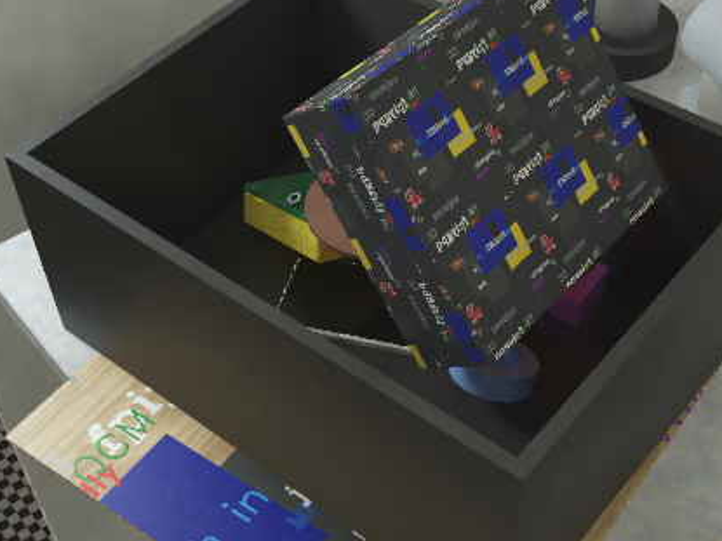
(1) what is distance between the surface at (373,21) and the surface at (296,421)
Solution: about 342 mm
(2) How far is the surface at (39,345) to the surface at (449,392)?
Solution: about 312 mm
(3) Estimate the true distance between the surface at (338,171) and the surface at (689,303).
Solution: about 220 mm
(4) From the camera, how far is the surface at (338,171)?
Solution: about 653 mm
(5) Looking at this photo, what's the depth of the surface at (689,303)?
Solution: about 696 mm
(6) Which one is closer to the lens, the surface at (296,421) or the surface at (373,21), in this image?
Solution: the surface at (296,421)
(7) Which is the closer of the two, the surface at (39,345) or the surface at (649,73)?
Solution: the surface at (39,345)
